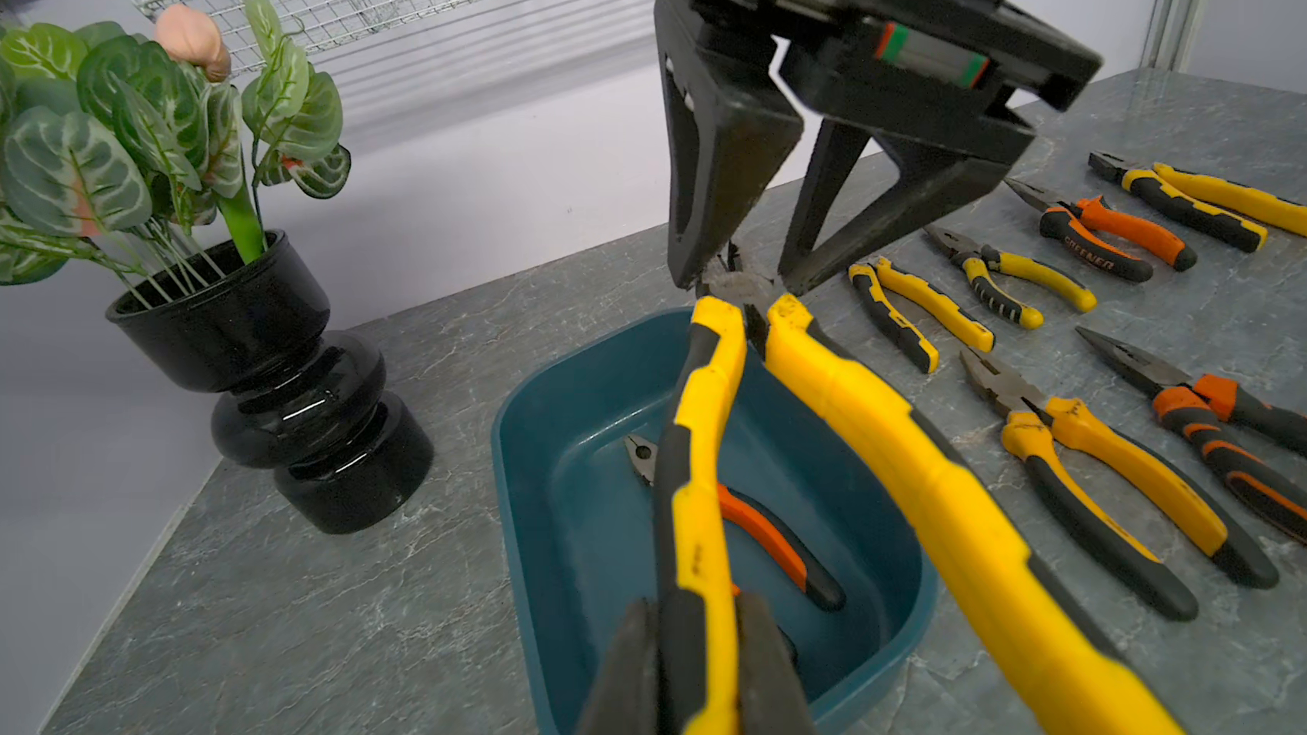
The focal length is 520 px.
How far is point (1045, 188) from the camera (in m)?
0.50
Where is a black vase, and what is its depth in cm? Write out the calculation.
Position in the image: (305, 419)
Edge pixels: (206, 287), (394, 509)
Span in pixels = √((394 - 206)² + (509 - 287)²) = 291 px
Physical span ≈ 17.7 cm
Depth = focal length × physical span / span in pixels = 520 × 17.7 / 291 = 31.6 cm
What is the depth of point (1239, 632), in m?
0.21
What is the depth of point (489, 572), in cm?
31.8
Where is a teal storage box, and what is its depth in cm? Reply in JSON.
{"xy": [572, 493], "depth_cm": 34.3}
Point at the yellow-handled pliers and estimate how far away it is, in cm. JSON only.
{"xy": [977, 258], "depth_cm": 41.7}
